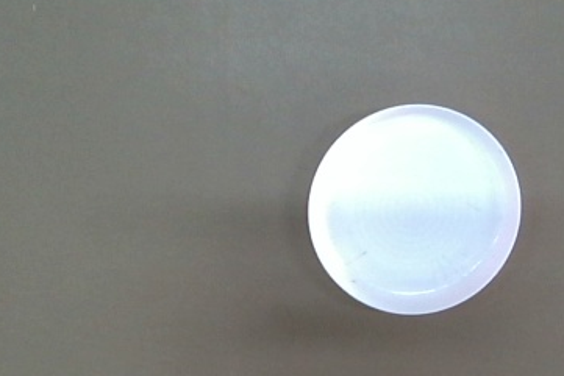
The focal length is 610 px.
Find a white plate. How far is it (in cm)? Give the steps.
Position in the image: (413, 205)
Opposite edges: (339, 284), (490, 134)
Size in the image = √((490 − 339)² + (284 − 134)²) = 213 px
Actual size ≈ 18.6 cm
Depth = focal length × actual size ÷ size in the image = 610 × 18.6 ÷ 213 = 53.3 cm
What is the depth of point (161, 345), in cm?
58.0
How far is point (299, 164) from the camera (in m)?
0.534
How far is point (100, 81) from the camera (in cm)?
51.4
